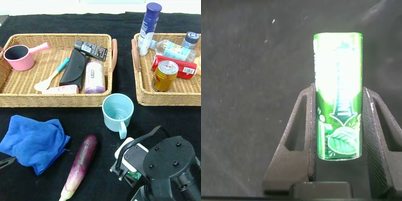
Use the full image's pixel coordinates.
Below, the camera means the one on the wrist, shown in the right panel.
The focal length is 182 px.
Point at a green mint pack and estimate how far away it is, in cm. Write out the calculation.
Pixel: (337, 67)
Edges: (337, 32), (337, 160)
Apparent span = 160 - 32 = 128 px
Physical span ≈ 7.6 cm
Distance from the camera = focal length * physical span / apparent span = 182 * 7.6 / 128 = 10.8 cm
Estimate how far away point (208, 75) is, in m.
0.131
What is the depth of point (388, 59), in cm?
13.5
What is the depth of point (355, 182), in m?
0.148
